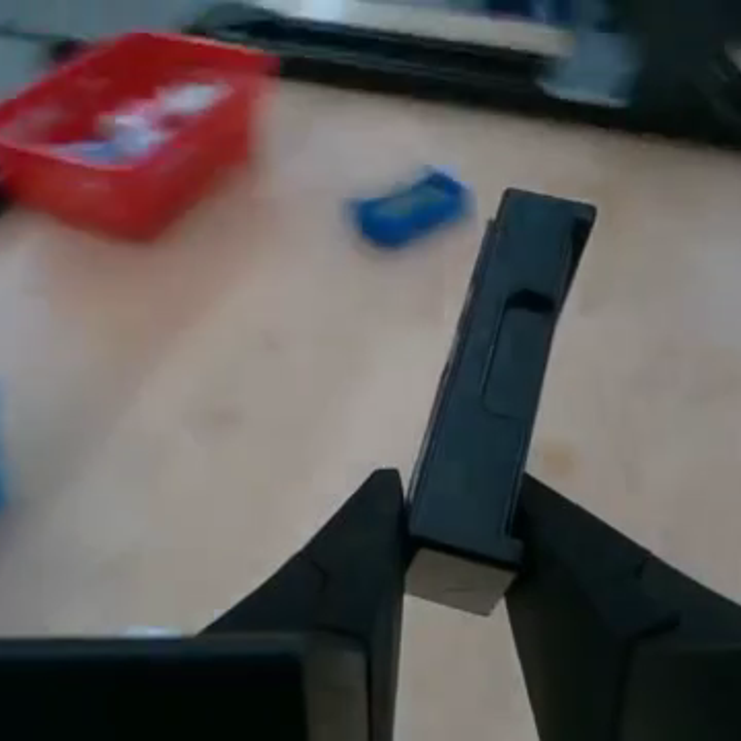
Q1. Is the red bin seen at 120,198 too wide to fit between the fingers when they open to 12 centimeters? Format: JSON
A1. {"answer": true}

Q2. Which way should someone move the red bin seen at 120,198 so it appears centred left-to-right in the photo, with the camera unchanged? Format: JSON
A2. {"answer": "right"}

